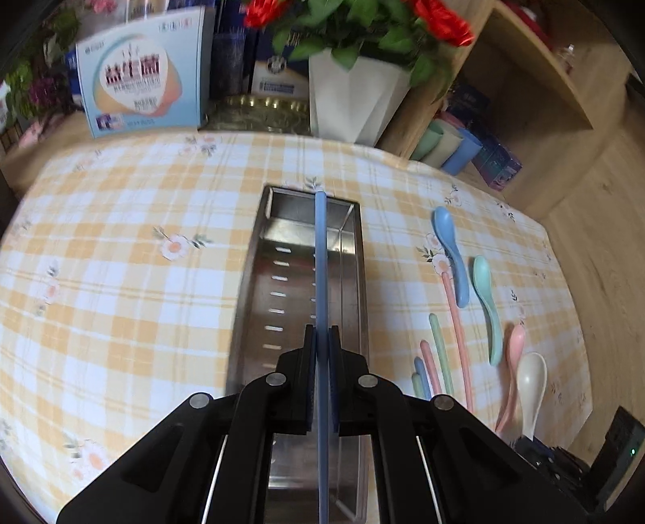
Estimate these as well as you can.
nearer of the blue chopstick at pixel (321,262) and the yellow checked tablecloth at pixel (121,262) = the blue chopstick
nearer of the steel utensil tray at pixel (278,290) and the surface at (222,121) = the steel utensil tray at pixel (278,290)
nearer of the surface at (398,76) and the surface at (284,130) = the surface at (398,76)
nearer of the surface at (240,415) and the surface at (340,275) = the surface at (240,415)
